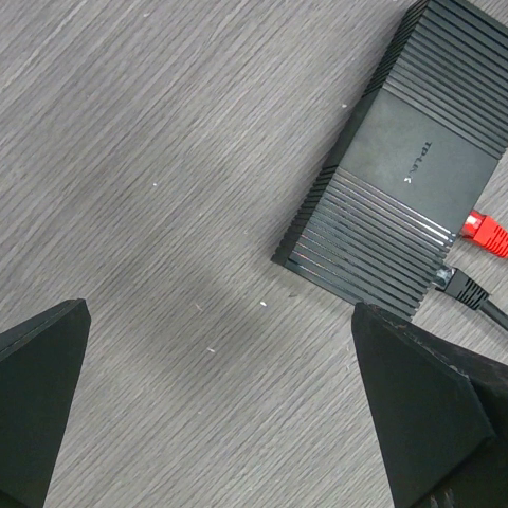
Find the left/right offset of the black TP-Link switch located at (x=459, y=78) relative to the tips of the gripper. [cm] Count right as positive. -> +10.6
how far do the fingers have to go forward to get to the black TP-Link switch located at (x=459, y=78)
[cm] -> 10.5
